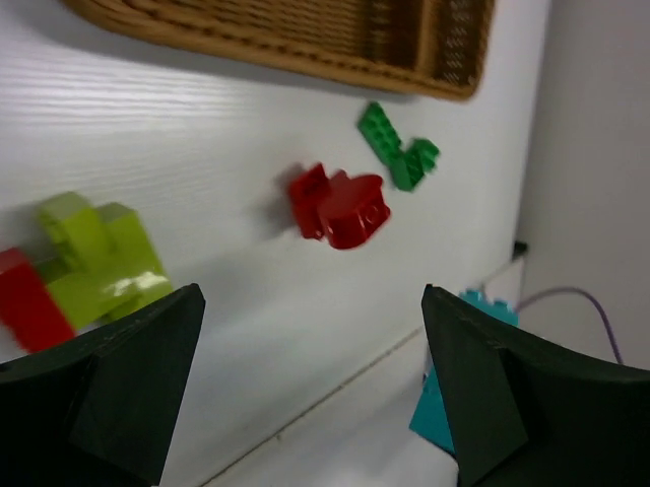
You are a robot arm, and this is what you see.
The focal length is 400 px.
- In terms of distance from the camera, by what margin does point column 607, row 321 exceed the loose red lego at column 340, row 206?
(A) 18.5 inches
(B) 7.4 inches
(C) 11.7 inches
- (A) 18.5 inches
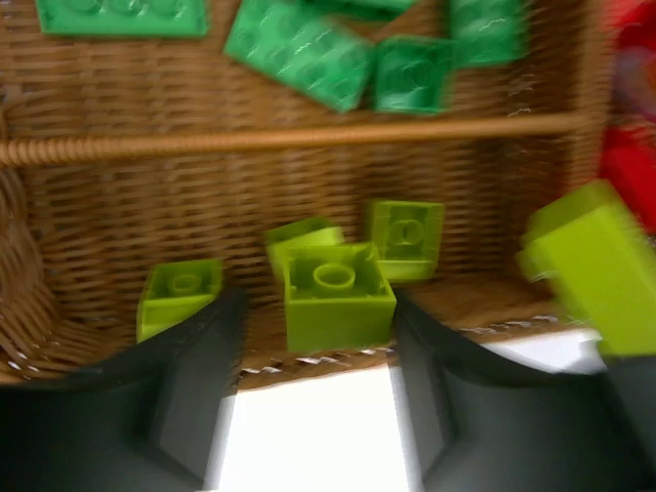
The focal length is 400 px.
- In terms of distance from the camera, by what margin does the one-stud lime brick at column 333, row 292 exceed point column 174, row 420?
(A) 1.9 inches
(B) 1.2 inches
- (A) 1.9 inches
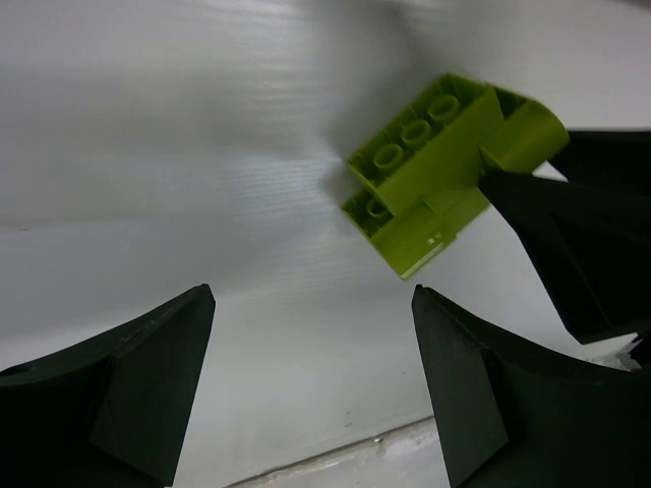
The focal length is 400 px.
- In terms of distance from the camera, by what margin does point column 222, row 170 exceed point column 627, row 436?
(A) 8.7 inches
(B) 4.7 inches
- (B) 4.7 inches
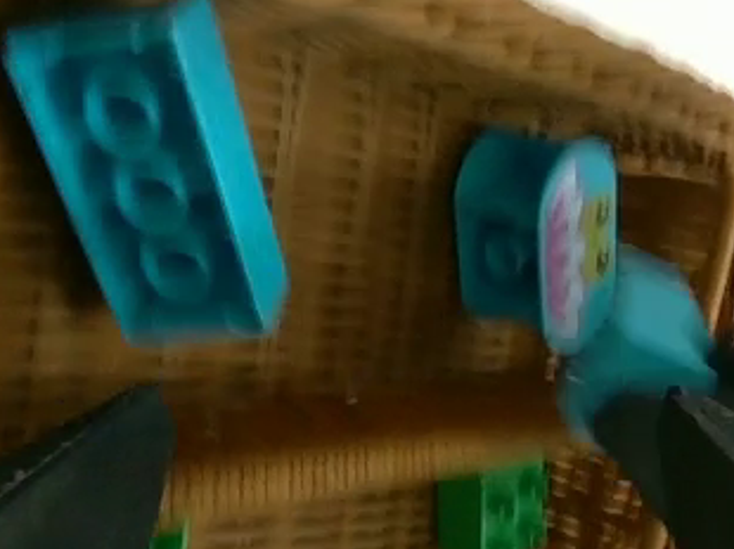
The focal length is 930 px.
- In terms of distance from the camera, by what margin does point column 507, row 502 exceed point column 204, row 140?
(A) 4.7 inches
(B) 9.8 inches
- (A) 4.7 inches
